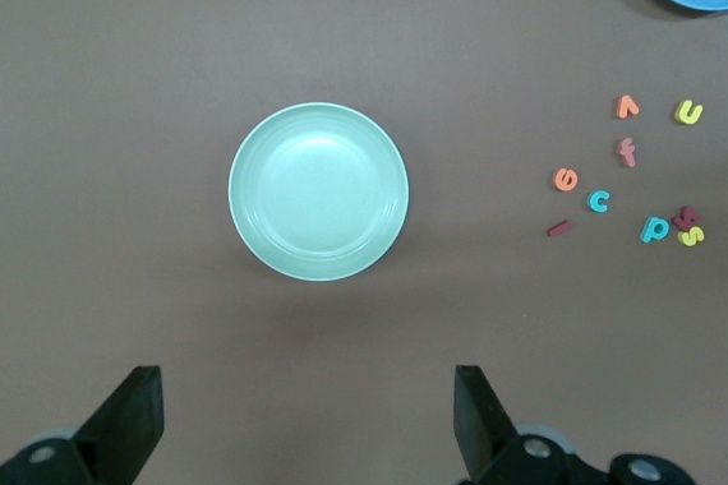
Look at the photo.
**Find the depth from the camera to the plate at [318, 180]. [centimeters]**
approximately 55.9 cm

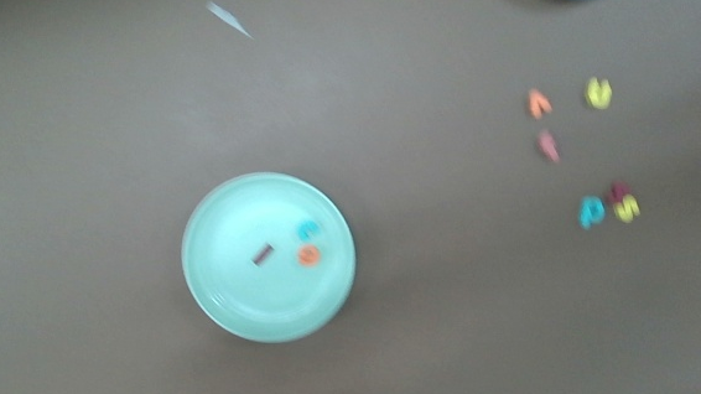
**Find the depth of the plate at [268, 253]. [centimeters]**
approximately 57.2 cm

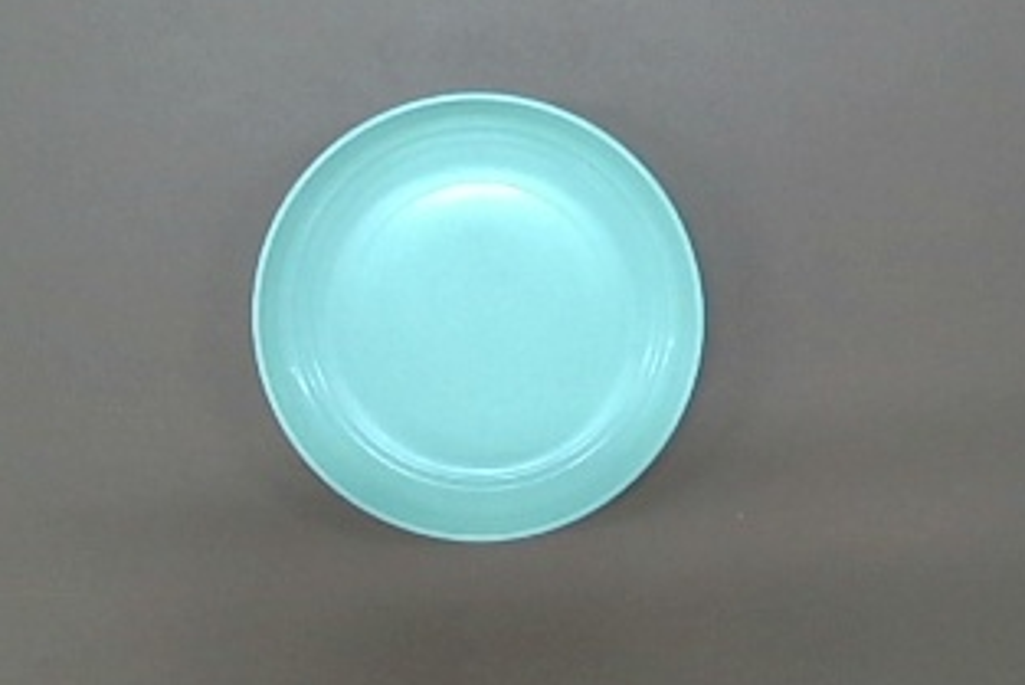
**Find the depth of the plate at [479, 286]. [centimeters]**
approximately 57.2 cm

